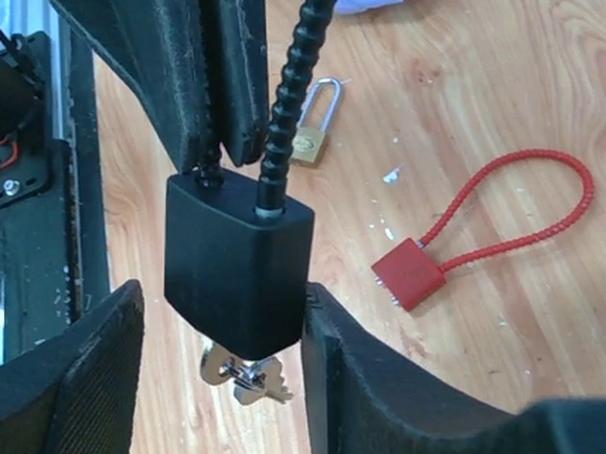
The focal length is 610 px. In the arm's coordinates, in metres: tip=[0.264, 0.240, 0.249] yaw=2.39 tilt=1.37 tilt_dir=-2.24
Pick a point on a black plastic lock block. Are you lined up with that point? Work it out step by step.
Black plastic lock block: at (235, 262)
Spot straight below the gripper: (225, 296)
Error right in the image: about 0.013 m
Error up in the image: about -0.004 m
Image right, in the arm's axes = (cos(yaw), sin(yaw)) = (cos(2.39), sin(2.39)) = (-0.731, 0.683)
Image up, in the arm's axes = (-sin(yaw), cos(yaw)) = (-0.683, -0.731)
Move = error right * image right + error up * image up = 0.013 * (-0.731, 0.683) + (-0.004) * (-0.683, -0.731) = (-0.007, 0.012) m
New position = tip + move = (0.264, 0.240) + (-0.007, 0.012) = (0.257, 0.252) m
Length of the move = sqrt((-0.007)^2 + 0.012^2) = 0.014 m
Lined up (within 0.02 m)? 0.014 < 0.02, so yes
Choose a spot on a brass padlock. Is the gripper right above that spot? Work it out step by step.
Brass padlock: at (310, 136)
Spot straight below the gripper: (225, 296)
Error right in the image: about -0.036 m (as if seen from straight overhead; perspective puts the point's pixel right of the landing spot)
Error up in the image: about 0.205 m
Image right, in the arm's axes = (cos(yaw), sin(yaw)) = (cos(2.39), sin(2.39)) = (-0.731, 0.683)
Image up, in the arm's axes = (-sin(yaw), cos(yaw)) = (-0.683, -0.731)
Move = error right * image right + error up * image up = -0.036 * (-0.731, 0.683) + 0.205 * (-0.683, -0.731) = (-0.114, -0.174) m
New position = tip + move = (0.264, 0.240) + (-0.114, -0.174) = (0.150, 0.066) m
Length of the move = sqrt((-0.114)^2 + (-0.174)^2) = 0.208 m
Lined up (within 0.02 m)? 0.208 >= 0.02, so no
